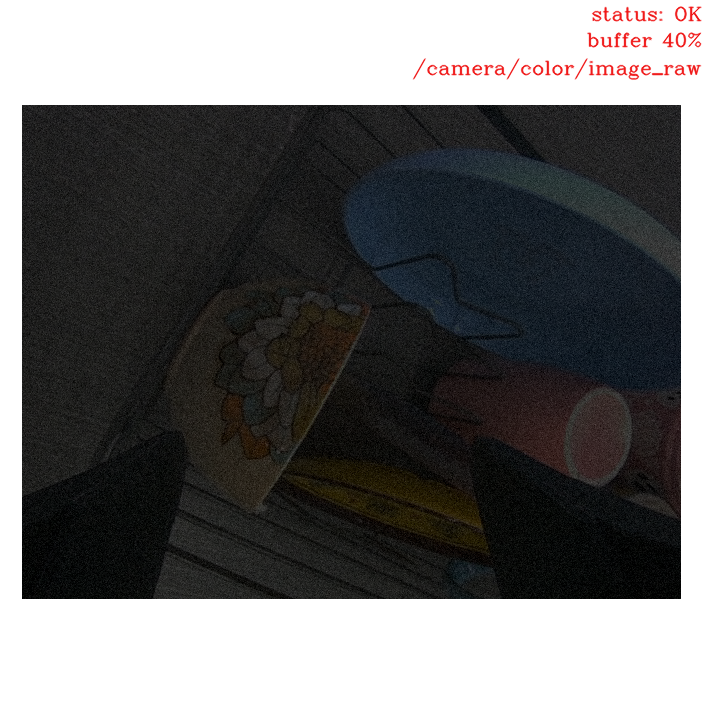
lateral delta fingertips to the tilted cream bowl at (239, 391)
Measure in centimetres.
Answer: Close to 3.3 cm to the left.
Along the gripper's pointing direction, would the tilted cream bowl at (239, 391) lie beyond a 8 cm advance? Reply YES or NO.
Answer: NO.
